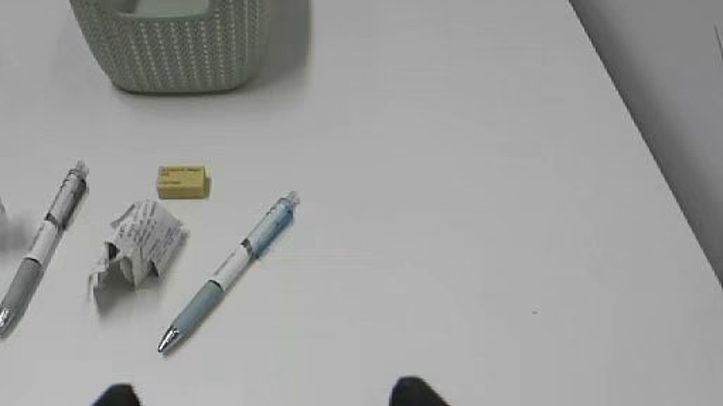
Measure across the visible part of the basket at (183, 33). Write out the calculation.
Real span ≈ 13.1 cm
Edge pixels: (84, 34), (266, 34)
Apparent span = 266 - 84 = 182 px
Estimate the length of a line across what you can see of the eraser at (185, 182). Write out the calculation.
Real span ≈ 3.5 cm
Edge pixels: (157, 182), (208, 182)
Apparent span = 208 - 157 = 51 px
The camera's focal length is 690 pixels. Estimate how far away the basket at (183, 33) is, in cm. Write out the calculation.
Depth = focal length * real span / apparent span = 690 * 13.1 / 182 = 49.7 cm
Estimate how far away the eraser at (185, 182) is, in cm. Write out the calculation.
Depth = focal length * real span / apparent span = 690 * 3.5 / 51 = 47.4 cm
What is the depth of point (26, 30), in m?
0.601
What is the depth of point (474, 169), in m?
0.474
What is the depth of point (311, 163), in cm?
48.6
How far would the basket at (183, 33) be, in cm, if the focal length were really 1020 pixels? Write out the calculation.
Depth = focal length * real span / apparent span = 1020 * 13.1 / 182 = 73.4 cm
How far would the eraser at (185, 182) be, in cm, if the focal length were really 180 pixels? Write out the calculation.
Depth = focal length * real span / apparent span = 180 * 3.5 / 51 = 12.4 cm
